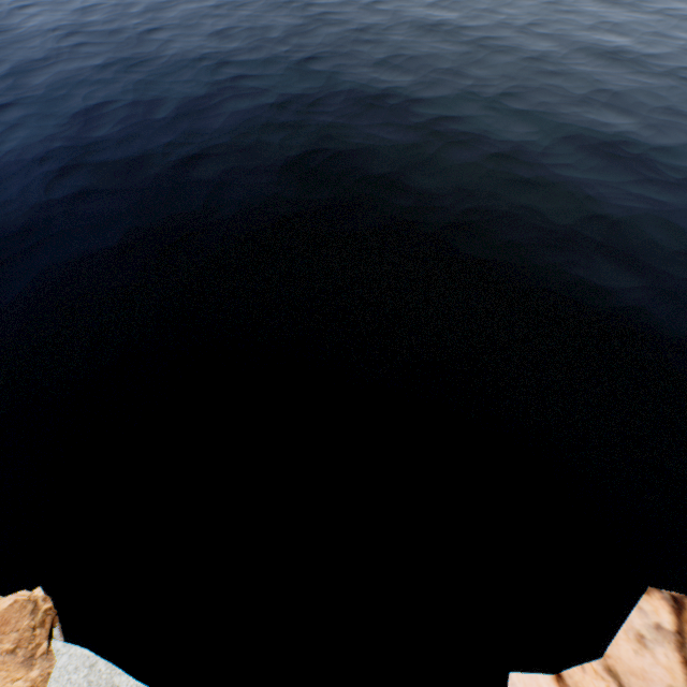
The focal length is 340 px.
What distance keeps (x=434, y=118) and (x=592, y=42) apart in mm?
26778

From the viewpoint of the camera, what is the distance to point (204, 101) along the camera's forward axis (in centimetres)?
3095

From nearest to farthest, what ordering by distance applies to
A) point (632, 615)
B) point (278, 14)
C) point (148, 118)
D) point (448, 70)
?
point (632, 615) → point (148, 118) → point (448, 70) → point (278, 14)

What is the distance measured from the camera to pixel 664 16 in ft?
144

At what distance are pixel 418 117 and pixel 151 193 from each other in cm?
2253

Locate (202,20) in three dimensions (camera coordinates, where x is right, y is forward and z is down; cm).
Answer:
(-1713, 4169, -3915)

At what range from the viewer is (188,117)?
2941 centimetres

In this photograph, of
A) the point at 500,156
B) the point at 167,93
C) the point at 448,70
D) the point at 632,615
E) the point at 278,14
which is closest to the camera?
the point at 632,615

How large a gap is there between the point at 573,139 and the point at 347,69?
22480 mm

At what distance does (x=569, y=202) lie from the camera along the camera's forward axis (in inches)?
933

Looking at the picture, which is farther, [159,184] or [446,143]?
[446,143]

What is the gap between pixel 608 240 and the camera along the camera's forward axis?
71.1 ft

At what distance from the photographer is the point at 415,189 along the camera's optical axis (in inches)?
958

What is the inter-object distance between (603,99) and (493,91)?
10.1 meters

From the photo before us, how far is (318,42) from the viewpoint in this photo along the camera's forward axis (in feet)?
126

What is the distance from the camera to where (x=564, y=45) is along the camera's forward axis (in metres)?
38.5

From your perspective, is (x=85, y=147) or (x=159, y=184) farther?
(x=85, y=147)

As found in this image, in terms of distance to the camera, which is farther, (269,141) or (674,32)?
(674,32)

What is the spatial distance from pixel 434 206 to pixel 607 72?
97.7 ft

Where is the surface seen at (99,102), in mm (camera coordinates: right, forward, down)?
(-21795, 30656, -21507)

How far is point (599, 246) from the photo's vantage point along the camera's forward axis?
70.2 feet

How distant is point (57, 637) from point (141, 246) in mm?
18660

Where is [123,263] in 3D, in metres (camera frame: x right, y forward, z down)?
(-12.98, 20.31, -4.73)
